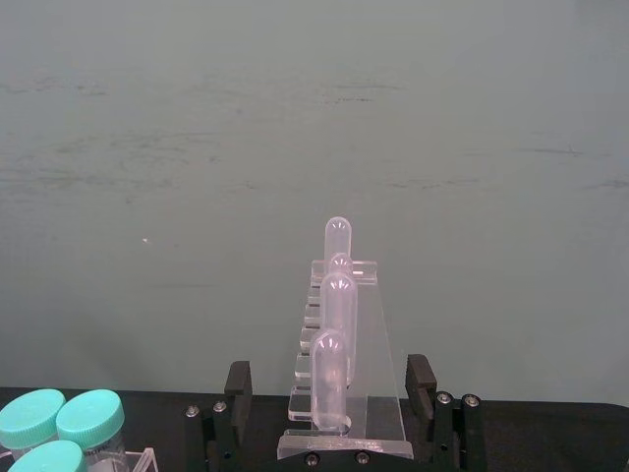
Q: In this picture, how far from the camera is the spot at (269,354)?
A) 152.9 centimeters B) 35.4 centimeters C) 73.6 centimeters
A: C) 73.6 centimeters
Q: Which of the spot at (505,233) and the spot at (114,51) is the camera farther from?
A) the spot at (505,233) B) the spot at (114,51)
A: A) the spot at (505,233)
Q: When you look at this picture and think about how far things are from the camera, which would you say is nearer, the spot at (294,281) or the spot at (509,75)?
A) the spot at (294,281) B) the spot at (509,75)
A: B) the spot at (509,75)
